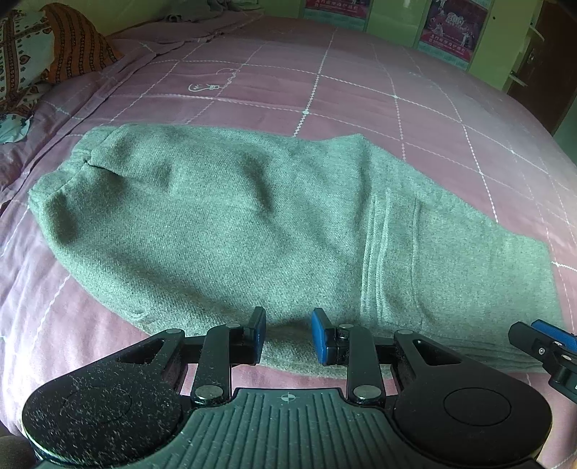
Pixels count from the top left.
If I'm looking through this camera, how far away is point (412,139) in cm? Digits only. 37.3
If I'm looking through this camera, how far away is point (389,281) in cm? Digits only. 21.4
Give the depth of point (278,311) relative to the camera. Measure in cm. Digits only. 19.5
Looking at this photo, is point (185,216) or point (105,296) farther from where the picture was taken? point (185,216)
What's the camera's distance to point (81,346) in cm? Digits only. 15.5
